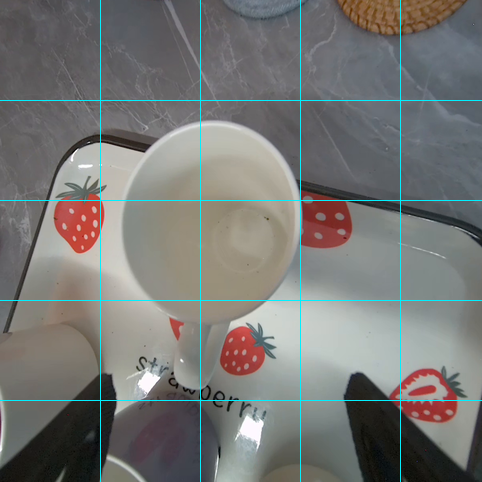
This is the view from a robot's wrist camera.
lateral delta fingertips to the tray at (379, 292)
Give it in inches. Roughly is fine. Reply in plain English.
Just about 4 in to the right.

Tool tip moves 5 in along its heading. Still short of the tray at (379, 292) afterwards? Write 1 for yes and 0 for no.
0

